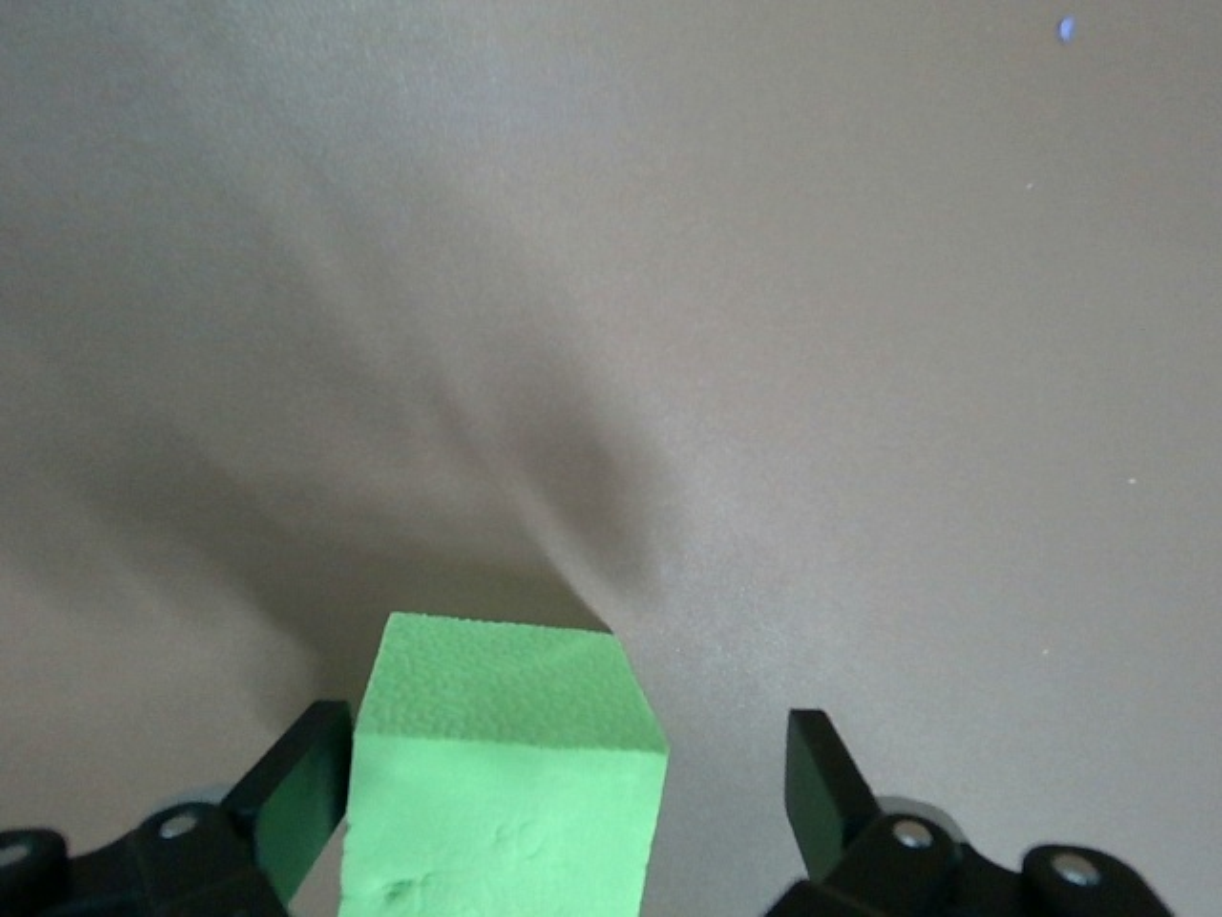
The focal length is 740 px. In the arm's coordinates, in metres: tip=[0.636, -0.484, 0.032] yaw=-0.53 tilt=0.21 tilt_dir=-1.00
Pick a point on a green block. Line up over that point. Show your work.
Green block: pixel (510, 753)
Where the gripper would land: (570, 746)
Offset right in the picture: about -0.014 m
Offset up in the picture: about 0.015 m
Picture right, in the arm's axes = (cos(yaw), sin(yaw)) = (cos(-0.53), sin(-0.53)) = (0.863, -0.506)
Picture up, in the arm's axes = (-sin(yaw), cos(yaw)) = (0.506, 0.863)
Move = offset right * picture right + offset up * picture up = -0.014 * (0.863, -0.506) + 0.015 * (0.506, 0.863) = (-0.004, 0.020) m
New position = tip + move = (0.636, -0.484) + (-0.004, 0.020) = (0.632, -0.464) m
Length of the move = sqrt((-0.004)^2 + 0.020^2) = 0.02040 m
Lined up before the move (within 0.02 m)? 0.02040 >= 0.02, so no
